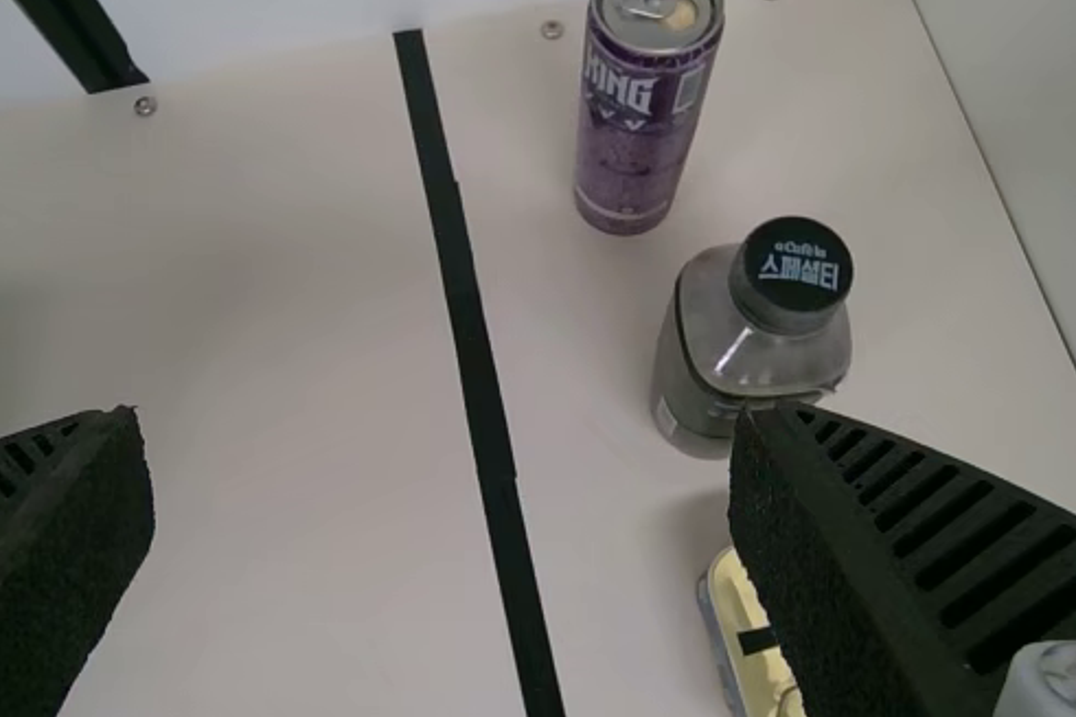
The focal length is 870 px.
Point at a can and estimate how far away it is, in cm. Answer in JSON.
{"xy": [658, 3], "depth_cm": 35.3}
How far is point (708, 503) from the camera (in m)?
0.44
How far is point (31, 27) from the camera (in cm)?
48.0
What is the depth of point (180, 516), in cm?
44.4
